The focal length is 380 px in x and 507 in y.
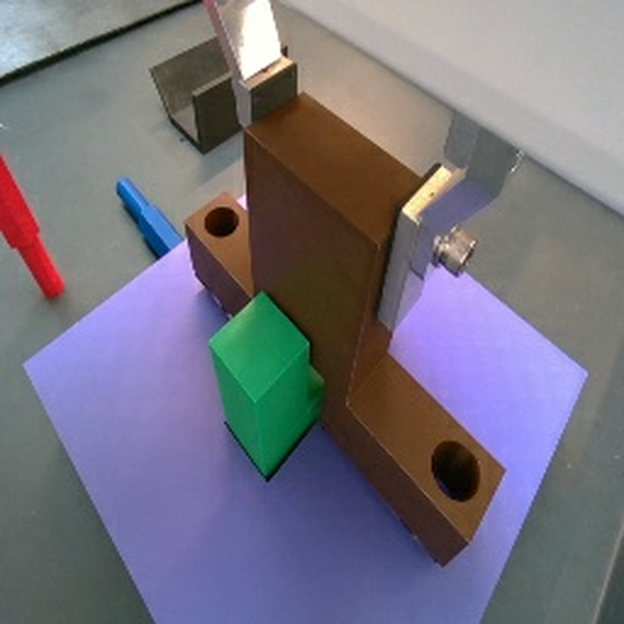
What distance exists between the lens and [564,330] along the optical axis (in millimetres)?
304

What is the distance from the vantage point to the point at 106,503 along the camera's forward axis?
177 millimetres

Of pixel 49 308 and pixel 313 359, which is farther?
pixel 49 308

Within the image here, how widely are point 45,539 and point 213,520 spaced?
11.8cm

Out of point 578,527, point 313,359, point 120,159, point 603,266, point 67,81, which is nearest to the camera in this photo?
point 313,359

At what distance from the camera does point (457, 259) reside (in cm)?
10.7

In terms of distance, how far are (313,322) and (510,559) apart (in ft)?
0.56

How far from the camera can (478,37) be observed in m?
0.06

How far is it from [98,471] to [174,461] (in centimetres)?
3.6

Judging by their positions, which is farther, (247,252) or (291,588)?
(247,252)

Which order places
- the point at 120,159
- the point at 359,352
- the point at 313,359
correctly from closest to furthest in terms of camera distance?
the point at 359,352, the point at 313,359, the point at 120,159

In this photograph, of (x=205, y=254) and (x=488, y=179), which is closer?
(x=488, y=179)

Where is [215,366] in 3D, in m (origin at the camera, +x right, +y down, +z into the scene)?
(-0.038, 0.017, 0.162)

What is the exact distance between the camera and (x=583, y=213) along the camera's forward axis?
1.221ft

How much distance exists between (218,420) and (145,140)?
0.29 metres

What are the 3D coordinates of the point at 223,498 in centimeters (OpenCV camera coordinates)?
(-3.9, 6.5, 18.1)

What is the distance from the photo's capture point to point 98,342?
217 millimetres

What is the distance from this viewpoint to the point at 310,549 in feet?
0.56

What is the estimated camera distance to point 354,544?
0.570 ft

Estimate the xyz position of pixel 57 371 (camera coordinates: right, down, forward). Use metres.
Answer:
(-0.136, 0.023, 0.207)

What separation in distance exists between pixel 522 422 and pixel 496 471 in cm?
6.2

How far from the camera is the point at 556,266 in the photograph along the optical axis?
336 mm

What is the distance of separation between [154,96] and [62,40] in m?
0.14
